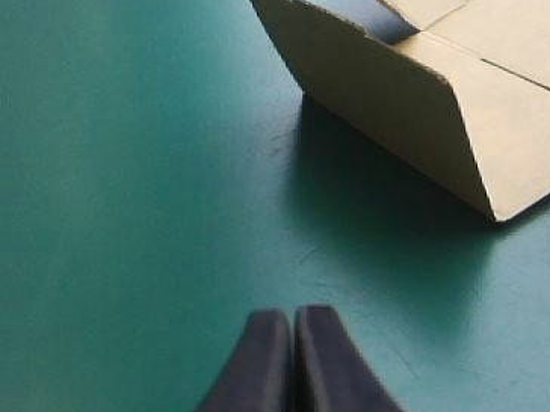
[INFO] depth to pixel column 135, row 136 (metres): 0.480
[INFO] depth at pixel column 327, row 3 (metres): 0.579
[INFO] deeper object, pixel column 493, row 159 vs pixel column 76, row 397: pixel column 493, row 159
